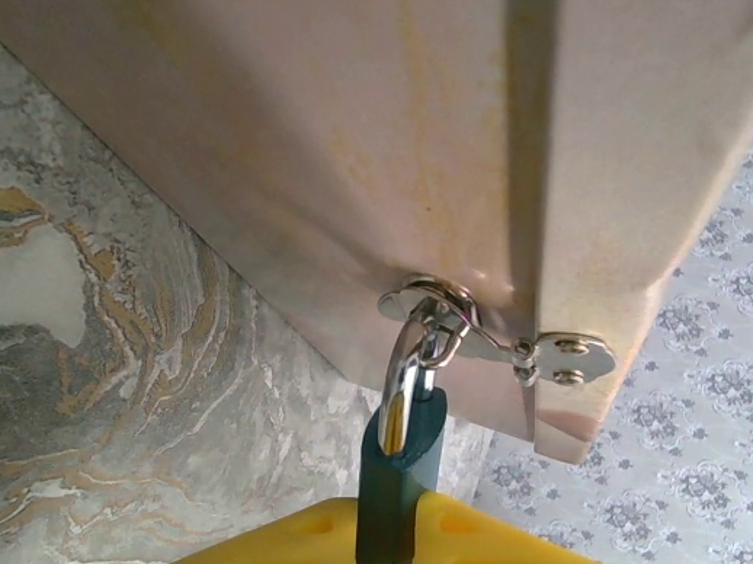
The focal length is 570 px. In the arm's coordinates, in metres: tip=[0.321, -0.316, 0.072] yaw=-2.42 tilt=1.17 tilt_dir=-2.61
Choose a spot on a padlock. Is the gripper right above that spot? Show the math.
Padlock: pixel (394, 478)
Going straight down, the gripper lands at: (122, 427)
Offset right in the picture ≈ -0.003 m
Offset up in the picture ≈ 0.018 m (measured in the arm's xy plane; from this camera angle, the point appears below the landing spot)
Picture right, in the arm's axes = (cos(yaw), sin(yaw)) = (cos(-2.42), sin(-2.42)) = (-0.751, -0.661)
Picture up, in the arm's axes = (-sin(yaw), cos(yaw)) = (0.661, -0.751)
Move = offset right * picture right + offset up * picture up = -0.003 * (-0.751, -0.661) + 0.018 * (0.661, -0.751) = (0.014, -0.012) m
New position = tip + move = (0.321, -0.316) + (0.014, -0.012) = (0.335, -0.328) m
Distance to move = sqrt(0.014^2 + (-0.012)^2) = 0.018 m
Lined up (within 0.02 m)? 0.018 < 0.02, so yes
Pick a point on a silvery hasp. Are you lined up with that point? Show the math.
Silvery hasp: pixel (542, 353)
Going straight down, the gripper lands at: (122, 427)
Offset right in the picture ≈ 0.019 m
Offset up in the picture ≈ 0.028 m
Picture right, in the arm's axes = (cos(yaw), sin(yaw)) = (cos(-2.42), sin(-2.42)) = (-0.751, -0.661)
Picture up, in the arm's axes = (-sin(yaw), cos(yaw)) = (0.661, -0.751)
Move = offset right * picture right + offset up * picture up = 0.019 * (-0.751, -0.661) + 0.028 * (0.661, -0.751) = (0.004, -0.034) m
New position = tip + move = (0.321, -0.316) + (0.004, -0.034) = (0.325, -0.350) m
Distance to move = sqrt(0.004^2 + (-0.034)^2) = 0.034 m
Lined up (within 0.02 m)? 0.034 >= 0.02, so no
